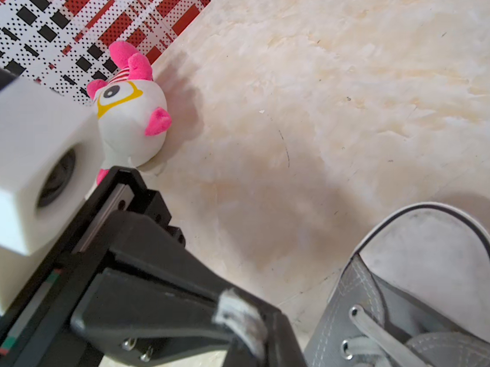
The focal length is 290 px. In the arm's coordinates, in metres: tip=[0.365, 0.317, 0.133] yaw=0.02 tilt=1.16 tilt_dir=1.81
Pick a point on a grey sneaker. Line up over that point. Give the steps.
Grey sneaker: at (411, 353)
Spot straight below the gripper: (329, 364)
Offset right in the picture ≈ 0.040 m
Offset up in the picture ≈ 0.002 m
Picture right, in the arm's axes = (cos(yaw), sin(yaw)) = (cos(0.02), sin(0.02)) = (1.000, 0.020)
Picture up, in the arm's axes = (-sin(yaw), cos(yaw)) = (-0.020, 1.000)
Move = offset right × picture right + offset up × picture up = 0.040 × (1.000, 0.020) + 0.002 × (-0.020, 1.000) = (0.040, 0.003) m
Target = tip + move = (0.365, 0.317) + (0.040, 0.003) = (0.405, 0.320) m
Distance to move = √(0.040² + 0.003²) = 0.040 m
Already lined up (within 0.02 m)? 0.040 ≥ 0.02, so no
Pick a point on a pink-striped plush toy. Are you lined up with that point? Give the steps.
Pink-striped plush toy: at (130, 101)
Spot straight below the gripper: (329, 364)
Offset right in the picture ≈ -0.198 m
Offset up in the picture ≈ 0.257 m
Picture right, in the arm's axes = (cos(yaw), sin(yaw)) = (cos(0.02), sin(0.02)) = (1.000, 0.020)
Picture up, in the arm's axes = (-sin(yaw), cos(yaw)) = (-0.020, 1.000)
Move = offset right × picture right + offset up × picture up = -0.198 × (1.000, 0.020) + 0.257 × (-0.020, 1.000) = (-0.203, 0.253) m
Target = tip + move = (0.365, 0.317) + (-0.203, 0.253) = (0.162, 0.570) m
Distance to move = √((-0.203)² + 0.253²) = 0.324 m
Lined up (within 0.02 m)? 0.324 ≥ 0.02, so no
